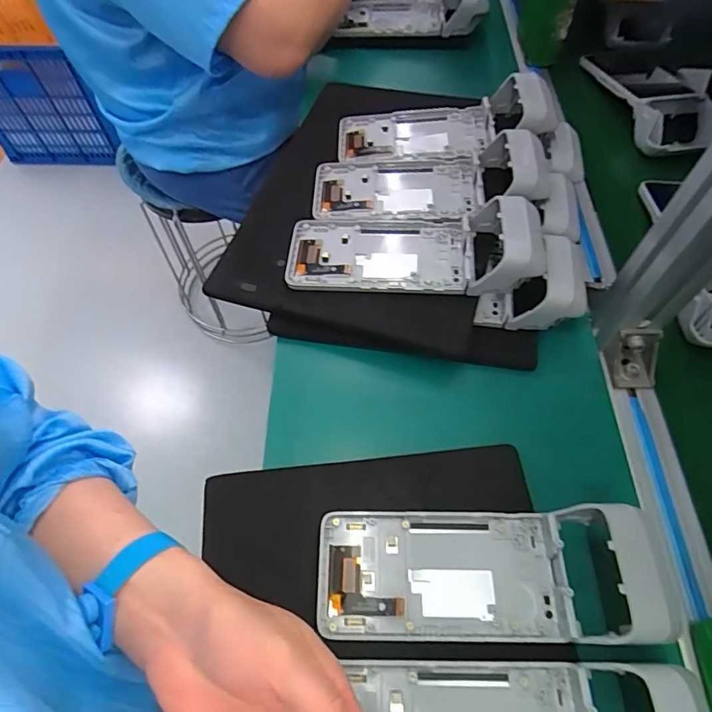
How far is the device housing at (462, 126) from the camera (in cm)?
52.5
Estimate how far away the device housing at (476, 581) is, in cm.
31.6
